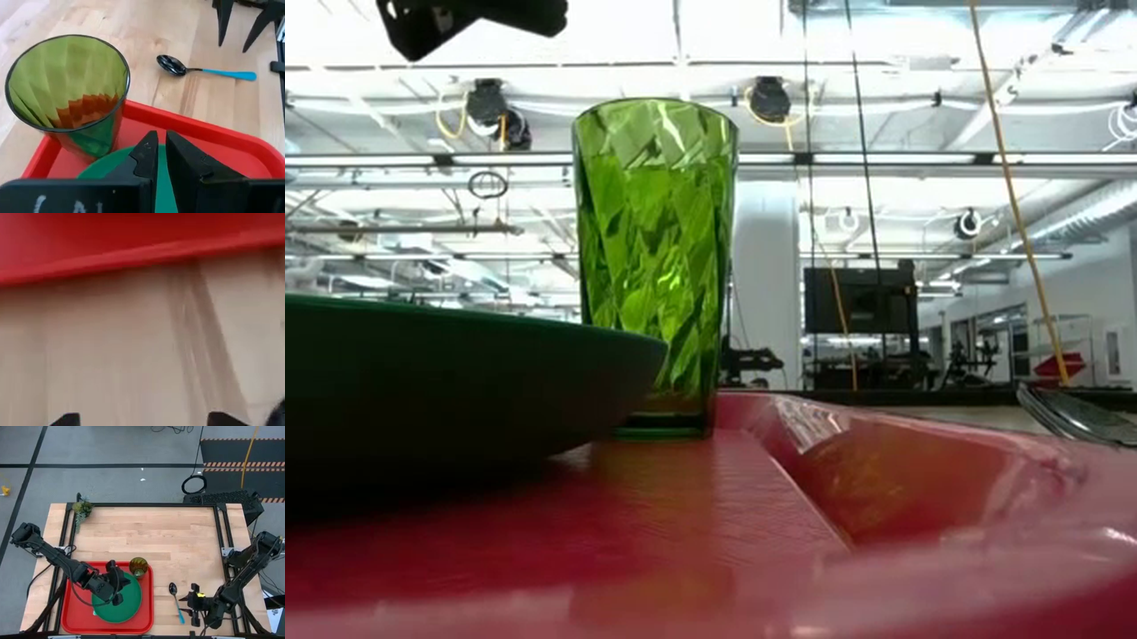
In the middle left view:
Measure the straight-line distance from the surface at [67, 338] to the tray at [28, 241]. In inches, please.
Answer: 3 inches
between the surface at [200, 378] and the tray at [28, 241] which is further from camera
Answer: The tray at [28, 241]
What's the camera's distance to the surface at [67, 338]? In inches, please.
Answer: 8 inches
